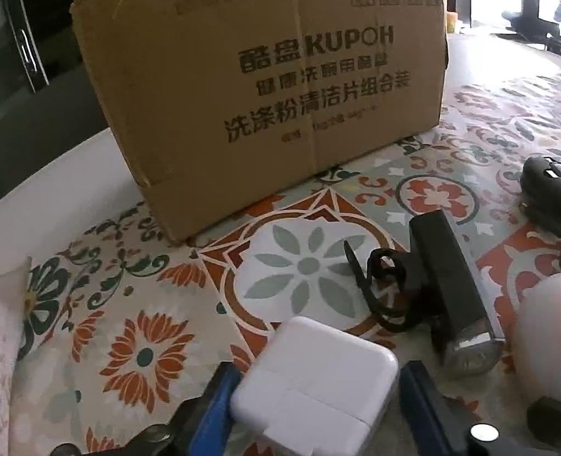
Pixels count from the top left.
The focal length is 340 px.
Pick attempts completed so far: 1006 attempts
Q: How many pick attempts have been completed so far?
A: A total of 1006 pick attempts have been completed so far.
Q: Estimate the real-world distance between the white charger block located at (317, 402) and the cardboard box located at (265, 91).
A: 15.0 centimeters
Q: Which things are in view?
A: Cardboard box, white block, black device with cable, floral-patterned surface, gripper fingers
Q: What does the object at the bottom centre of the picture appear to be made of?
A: It appears to be made of smooth plastic.
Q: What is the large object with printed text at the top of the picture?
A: It is a brown cardboard box.
